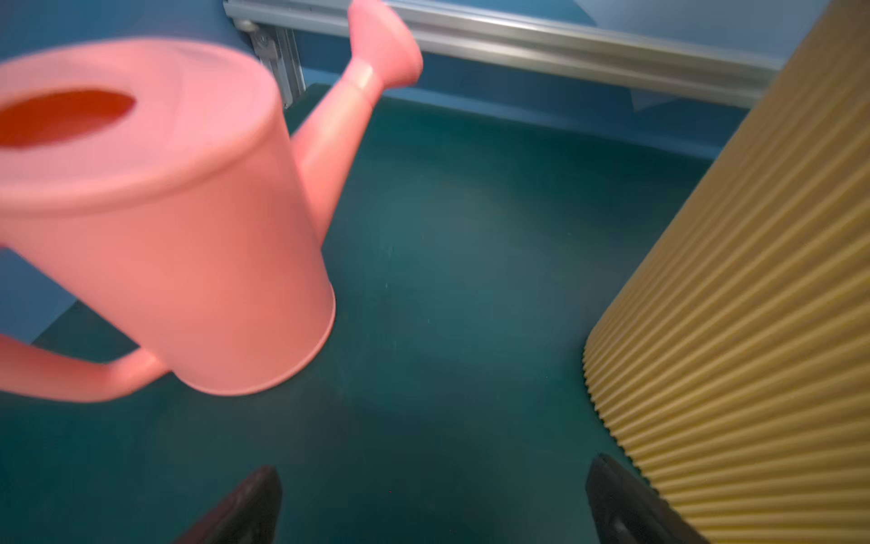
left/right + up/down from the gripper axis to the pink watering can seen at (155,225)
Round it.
Left by 7 centimetres / up by 7 centimetres
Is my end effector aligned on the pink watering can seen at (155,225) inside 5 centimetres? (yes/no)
No
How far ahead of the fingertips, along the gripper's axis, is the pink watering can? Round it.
2 centimetres
